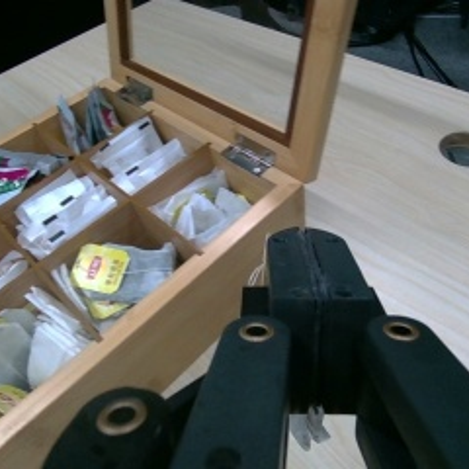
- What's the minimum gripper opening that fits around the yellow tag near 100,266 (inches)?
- It measures about 1.3 inches.
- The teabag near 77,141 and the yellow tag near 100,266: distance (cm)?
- That's roughly 11.7 centimetres.
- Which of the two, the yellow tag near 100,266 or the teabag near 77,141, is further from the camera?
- the teabag
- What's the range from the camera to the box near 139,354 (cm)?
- I'd estimate 22.9 centimetres.
